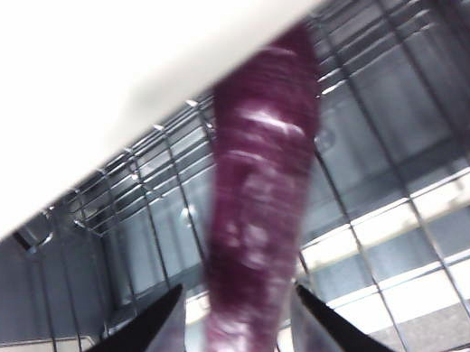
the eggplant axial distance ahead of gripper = 0.3 inches.
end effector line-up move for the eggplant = Right: 0.3 inches and up: 0.8 inches.
